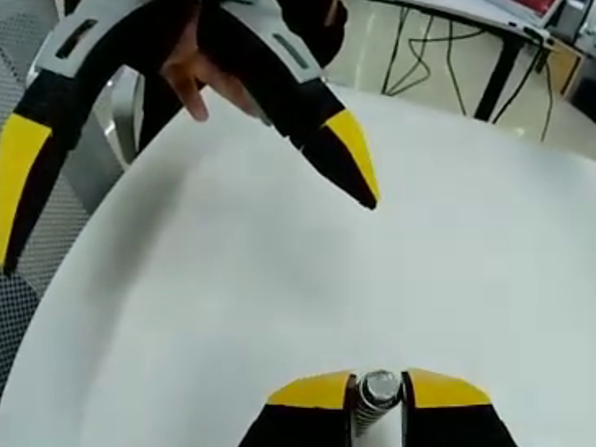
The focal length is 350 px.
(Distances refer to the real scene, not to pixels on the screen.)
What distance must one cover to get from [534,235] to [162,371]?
11.85 inches

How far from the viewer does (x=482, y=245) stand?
0.24m

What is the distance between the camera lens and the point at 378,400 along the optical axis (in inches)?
4.22

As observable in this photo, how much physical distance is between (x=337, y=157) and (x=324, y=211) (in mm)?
92

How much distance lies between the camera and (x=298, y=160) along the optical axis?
11.52 inches

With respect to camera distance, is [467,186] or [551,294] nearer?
[551,294]

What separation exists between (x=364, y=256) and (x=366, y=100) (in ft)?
0.85

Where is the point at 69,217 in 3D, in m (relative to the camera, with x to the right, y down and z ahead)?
(-0.173, -0.004, 0.218)

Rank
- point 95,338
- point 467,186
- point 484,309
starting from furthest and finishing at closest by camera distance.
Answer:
point 467,186 → point 484,309 → point 95,338

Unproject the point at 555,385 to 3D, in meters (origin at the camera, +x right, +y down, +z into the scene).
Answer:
(0.153, 0.103, 0.152)

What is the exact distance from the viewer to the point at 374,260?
0.720 feet

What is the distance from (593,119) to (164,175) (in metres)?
4.95

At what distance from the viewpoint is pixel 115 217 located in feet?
0.74

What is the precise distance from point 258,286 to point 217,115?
0.699 ft

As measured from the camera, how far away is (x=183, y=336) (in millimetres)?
169

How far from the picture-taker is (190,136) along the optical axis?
30.6 centimetres

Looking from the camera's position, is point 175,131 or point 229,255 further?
point 175,131

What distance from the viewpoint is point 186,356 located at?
162mm

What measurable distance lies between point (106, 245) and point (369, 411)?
0.617ft

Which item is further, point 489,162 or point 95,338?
point 489,162

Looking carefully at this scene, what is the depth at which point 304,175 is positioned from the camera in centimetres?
27.9

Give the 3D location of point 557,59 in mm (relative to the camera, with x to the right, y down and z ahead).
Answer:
(3164, -2147, 3107)

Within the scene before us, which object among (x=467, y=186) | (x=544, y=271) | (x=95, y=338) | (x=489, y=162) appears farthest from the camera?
(x=489, y=162)
